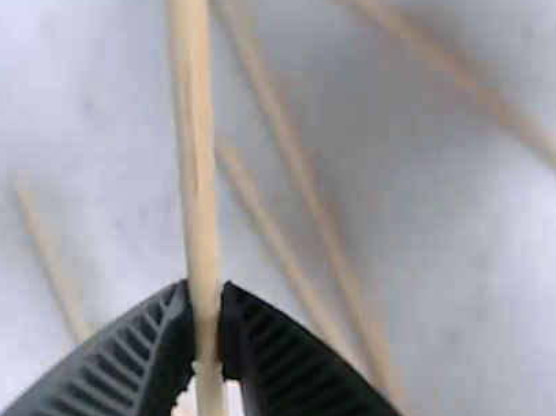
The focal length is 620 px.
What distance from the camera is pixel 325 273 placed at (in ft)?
0.688

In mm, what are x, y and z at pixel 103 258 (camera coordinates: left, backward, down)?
(58, -202, 17)

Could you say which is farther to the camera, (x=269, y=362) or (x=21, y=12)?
(x=21, y=12)

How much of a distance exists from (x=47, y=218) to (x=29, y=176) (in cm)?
1.5

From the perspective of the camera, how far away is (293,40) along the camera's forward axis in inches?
7.40

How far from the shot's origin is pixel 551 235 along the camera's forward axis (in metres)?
0.212

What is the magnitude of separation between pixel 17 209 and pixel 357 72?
0.117 meters

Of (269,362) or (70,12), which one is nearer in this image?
(269,362)

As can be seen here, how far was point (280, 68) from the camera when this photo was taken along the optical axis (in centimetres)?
19.0

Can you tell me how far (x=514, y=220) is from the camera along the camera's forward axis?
210 millimetres

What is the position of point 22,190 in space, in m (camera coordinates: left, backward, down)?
(0.082, -0.194, -0.006)

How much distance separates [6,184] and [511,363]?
0.180 meters

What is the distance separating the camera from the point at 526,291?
21.7 centimetres

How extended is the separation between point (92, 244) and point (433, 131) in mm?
116

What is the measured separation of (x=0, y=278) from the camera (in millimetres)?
202

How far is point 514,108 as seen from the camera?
0.200 m
